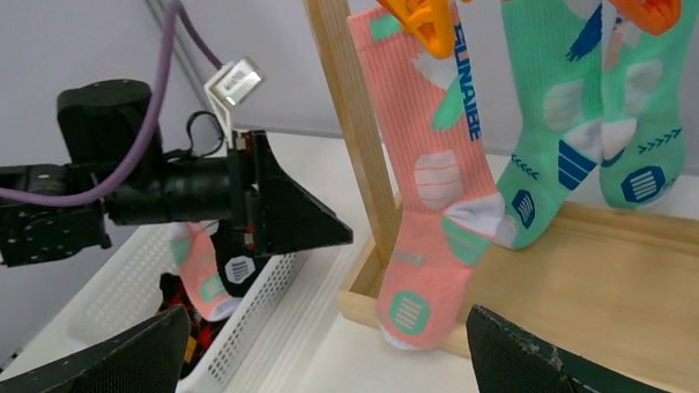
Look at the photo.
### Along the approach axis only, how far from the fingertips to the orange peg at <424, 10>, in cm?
20.2 centimetres or so.

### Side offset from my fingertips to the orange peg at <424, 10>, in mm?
My estimate is 56 millimetres right.

